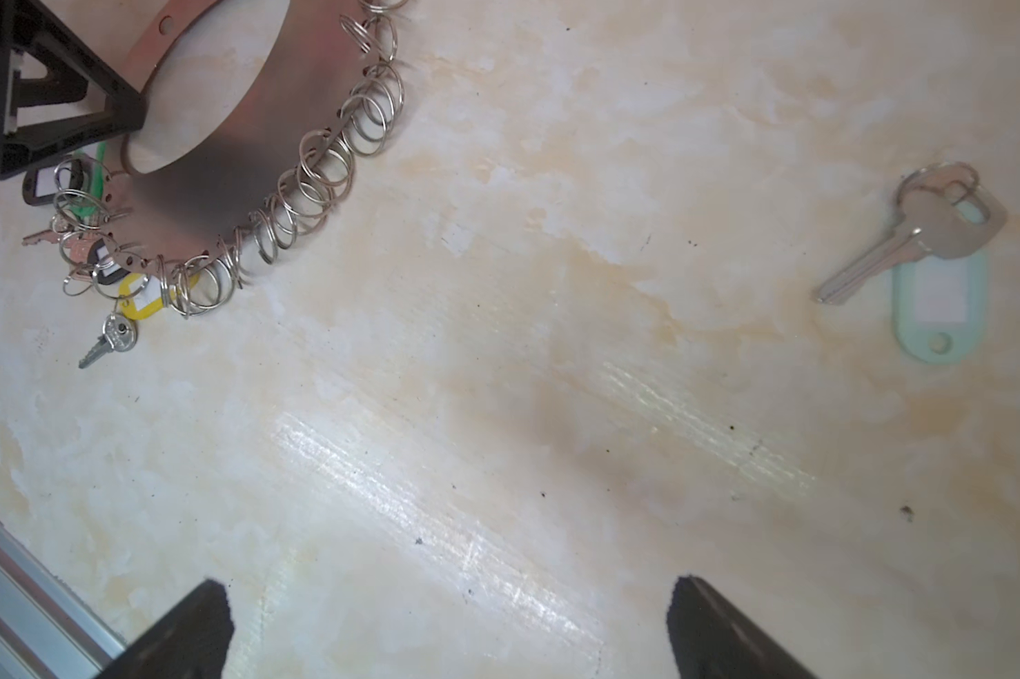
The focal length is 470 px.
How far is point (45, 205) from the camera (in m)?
0.243
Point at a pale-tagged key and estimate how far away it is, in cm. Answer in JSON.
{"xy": [932, 231], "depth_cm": 14.6}
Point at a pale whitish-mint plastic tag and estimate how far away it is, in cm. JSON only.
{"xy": [940, 289], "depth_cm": 14.8}
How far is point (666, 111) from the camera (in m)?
0.170
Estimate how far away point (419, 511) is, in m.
0.190
